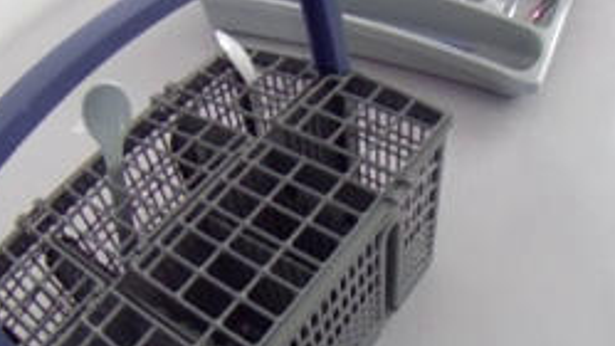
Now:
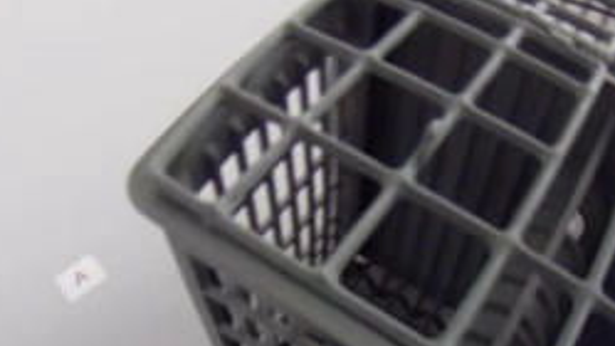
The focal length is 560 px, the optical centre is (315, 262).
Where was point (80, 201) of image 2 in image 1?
out of view
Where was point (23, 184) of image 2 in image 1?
out of view
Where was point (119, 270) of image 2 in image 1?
hidden
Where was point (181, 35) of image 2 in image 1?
[23, 189]
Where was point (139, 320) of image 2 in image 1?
out of view
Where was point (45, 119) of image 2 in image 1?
out of view
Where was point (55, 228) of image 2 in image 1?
out of view
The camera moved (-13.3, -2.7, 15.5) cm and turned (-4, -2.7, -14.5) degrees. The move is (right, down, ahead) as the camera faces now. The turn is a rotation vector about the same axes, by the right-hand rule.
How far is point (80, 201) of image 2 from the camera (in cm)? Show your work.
In image 1: out of view, so can't triangulate
Estimated depth: about 22.9 cm
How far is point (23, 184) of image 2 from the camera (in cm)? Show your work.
In image 1: out of view, so can't triangulate
Estimated depth: about 23.5 cm
